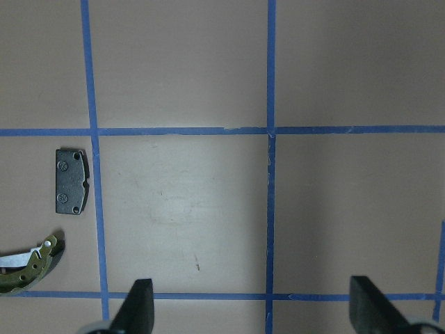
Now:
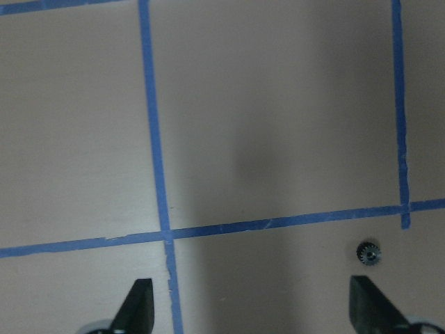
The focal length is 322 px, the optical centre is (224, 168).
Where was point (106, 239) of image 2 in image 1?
[224, 128]
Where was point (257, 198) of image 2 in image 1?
[344, 109]
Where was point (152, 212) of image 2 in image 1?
[263, 111]
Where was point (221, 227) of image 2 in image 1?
[313, 128]
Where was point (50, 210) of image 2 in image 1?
[185, 102]
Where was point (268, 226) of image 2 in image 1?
[349, 131]
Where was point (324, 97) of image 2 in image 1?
[407, 35]
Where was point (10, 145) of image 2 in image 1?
[161, 47]
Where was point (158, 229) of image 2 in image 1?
[265, 126]
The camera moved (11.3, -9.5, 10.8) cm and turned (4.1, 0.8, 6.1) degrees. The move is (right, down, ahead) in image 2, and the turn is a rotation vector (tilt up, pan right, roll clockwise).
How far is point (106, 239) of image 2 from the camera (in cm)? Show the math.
Same point in image 1: (224, 128)
Lens distortion: small
Corrected for the turn = (224, 128) rotated by (-4.1, -0.8, -6.1) degrees = (217, 152)
Parallax in x = 217 - 106 = 111 px
Pixels from centre = 217 - 224 = -7 px
Depth = (focal length * move right - pixels from centre * move ahead) / parallax = (322 * 11.3 - (-7) * 10.8) / 111 = (3638.6 - (-75.6)) / 111 = 3714.2 / 111 = 33.5 cm
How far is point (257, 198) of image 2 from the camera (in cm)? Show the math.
Same point in image 1: (344, 109)
Lens distortion: small
Corrected for the turn = (344, 109) rotated by (-4.1, -0.8, -6.1) degrees = (332, 121)
Parallax in y = 121 - 198 = -77 px
Pixels from centre = 121 - 168 = -47 px
Depth = (focal length * move down - pixels from centre * move ahead) / parallax = (322 * (-9.5) - (-47) * 10.8) / (-77) = (-3059 - (-507.6)) / (-77) = -2551.4 / (-77) = 33.1 cm
